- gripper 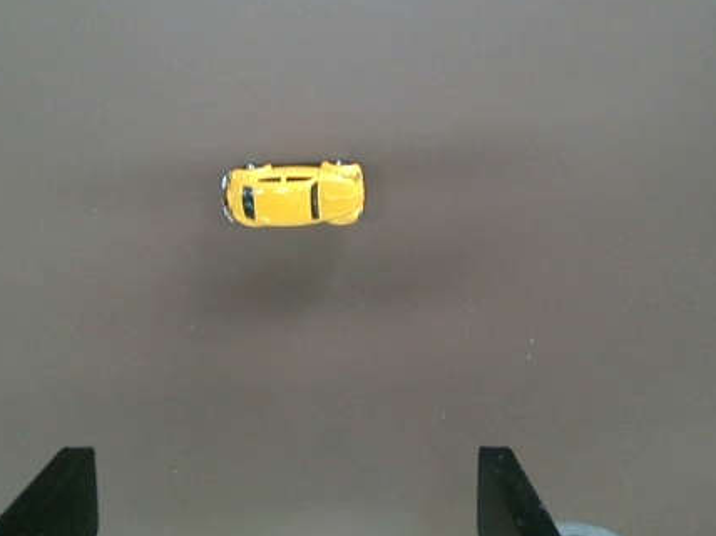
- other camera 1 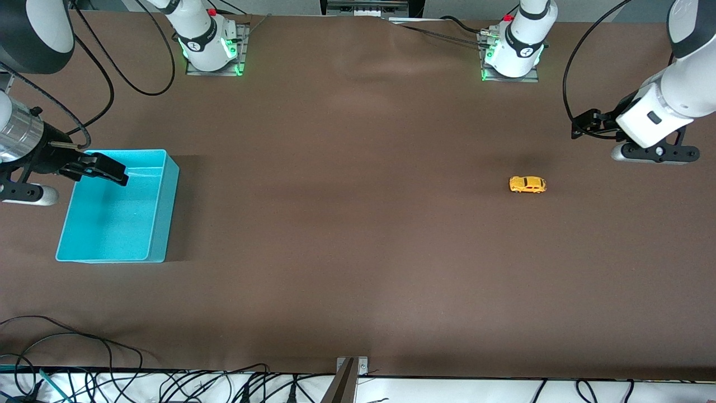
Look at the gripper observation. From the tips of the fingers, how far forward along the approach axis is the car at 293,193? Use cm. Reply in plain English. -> 32.4 centimetres forward.
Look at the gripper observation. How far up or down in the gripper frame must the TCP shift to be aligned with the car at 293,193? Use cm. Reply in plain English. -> 4.9 centimetres up in the tool frame.
